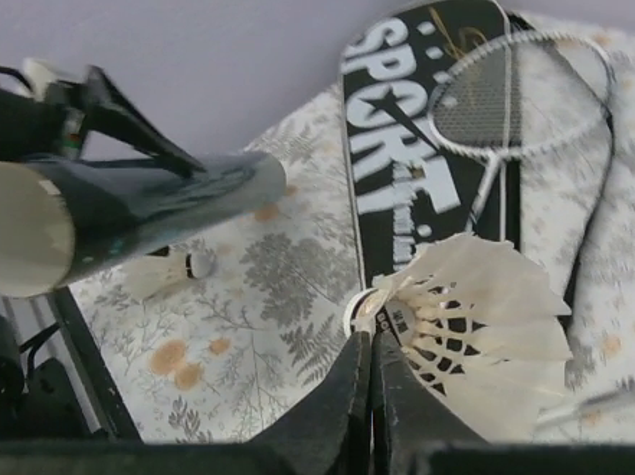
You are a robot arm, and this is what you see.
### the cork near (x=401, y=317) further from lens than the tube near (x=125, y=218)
No

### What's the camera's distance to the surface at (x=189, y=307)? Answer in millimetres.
That's 599 mm.

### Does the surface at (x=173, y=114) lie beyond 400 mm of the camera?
Yes

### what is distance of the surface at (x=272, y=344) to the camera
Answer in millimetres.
Approximately 518 mm.

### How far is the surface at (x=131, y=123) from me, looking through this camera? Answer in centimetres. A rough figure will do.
Roughly 38 cm from the viewpoint.

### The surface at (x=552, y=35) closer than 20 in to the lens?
No

